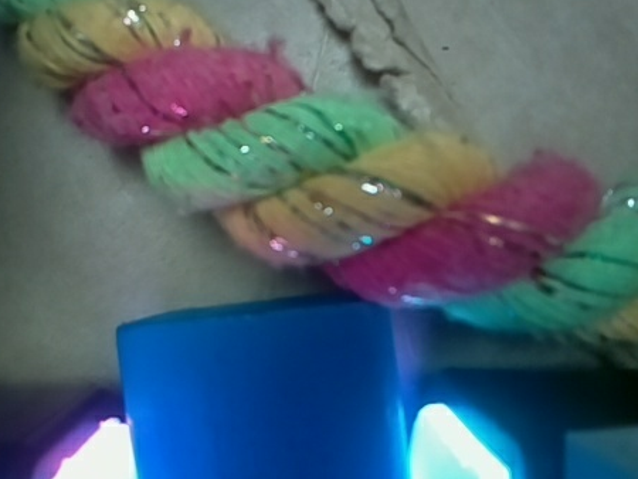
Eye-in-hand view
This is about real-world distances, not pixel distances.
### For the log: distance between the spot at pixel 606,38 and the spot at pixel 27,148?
8.6 centimetres

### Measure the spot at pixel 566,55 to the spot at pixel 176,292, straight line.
6.6 centimetres

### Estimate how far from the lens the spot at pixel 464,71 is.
6.8 centimetres

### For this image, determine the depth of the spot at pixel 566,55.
7.0 centimetres

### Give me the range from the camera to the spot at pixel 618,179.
7.0 centimetres

